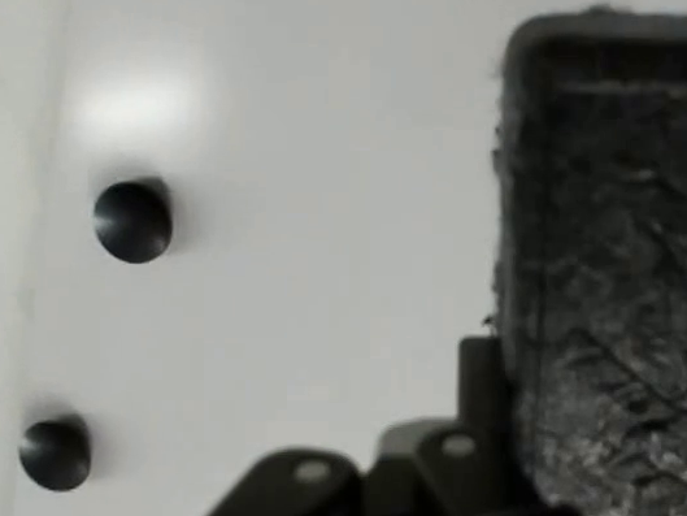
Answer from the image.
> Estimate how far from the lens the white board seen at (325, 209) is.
34.7 cm.
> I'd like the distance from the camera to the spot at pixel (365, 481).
12.3 cm.
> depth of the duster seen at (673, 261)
12.7 cm.
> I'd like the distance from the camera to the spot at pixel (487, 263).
33.4 cm.
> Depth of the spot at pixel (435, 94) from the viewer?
32.8 cm.
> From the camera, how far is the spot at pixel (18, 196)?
38.0 cm.
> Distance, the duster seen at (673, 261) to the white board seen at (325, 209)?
22.6 cm.
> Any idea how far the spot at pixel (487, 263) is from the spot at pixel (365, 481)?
21.9 cm.
